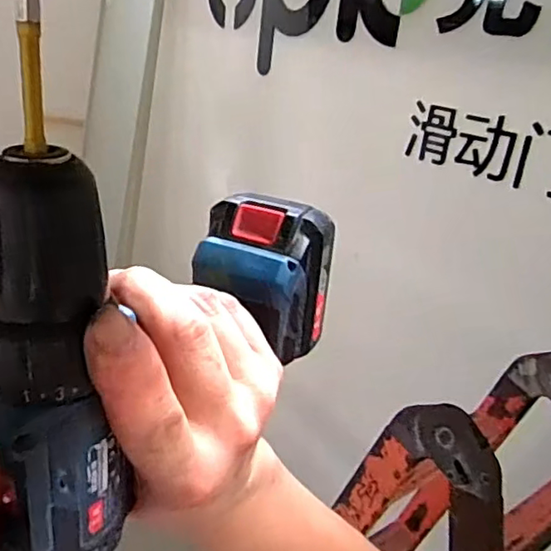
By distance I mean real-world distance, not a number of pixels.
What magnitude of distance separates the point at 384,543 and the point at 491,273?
706mm

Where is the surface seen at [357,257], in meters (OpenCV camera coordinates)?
(0.267, -0.061, 1.908)

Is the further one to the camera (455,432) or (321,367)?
(321,367)

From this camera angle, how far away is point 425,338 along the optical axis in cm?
176.7

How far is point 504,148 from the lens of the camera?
54.52 inches

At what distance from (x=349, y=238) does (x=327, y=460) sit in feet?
2.62

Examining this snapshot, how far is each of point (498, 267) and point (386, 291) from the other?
16.40 inches

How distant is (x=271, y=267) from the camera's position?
0.996 ft

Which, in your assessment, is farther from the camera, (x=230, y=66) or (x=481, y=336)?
(x=230, y=66)

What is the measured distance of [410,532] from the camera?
124.6 centimetres

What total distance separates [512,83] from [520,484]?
873 millimetres

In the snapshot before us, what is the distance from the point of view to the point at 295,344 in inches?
12.95

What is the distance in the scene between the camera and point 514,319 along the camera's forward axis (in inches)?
59.61

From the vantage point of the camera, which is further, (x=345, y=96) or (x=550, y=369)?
(x=345, y=96)

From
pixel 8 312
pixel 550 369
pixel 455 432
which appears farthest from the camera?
pixel 550 369

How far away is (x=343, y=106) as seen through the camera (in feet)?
6.01

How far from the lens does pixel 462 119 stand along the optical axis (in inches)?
57.71

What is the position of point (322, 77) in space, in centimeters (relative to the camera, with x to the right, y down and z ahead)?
(15.5, -65.2, 189.5)

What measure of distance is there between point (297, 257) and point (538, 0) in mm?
1279

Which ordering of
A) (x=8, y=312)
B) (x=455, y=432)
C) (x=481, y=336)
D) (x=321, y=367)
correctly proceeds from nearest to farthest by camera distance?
(x=8, y=312)
(x=455, y=432)
(x=481, y=336)
(x=321, y=367)

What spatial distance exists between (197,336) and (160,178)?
2.65 meters

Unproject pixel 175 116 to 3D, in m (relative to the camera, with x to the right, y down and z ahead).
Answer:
(-0.462, -0.736, 2.627)

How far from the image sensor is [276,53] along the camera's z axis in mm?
2066
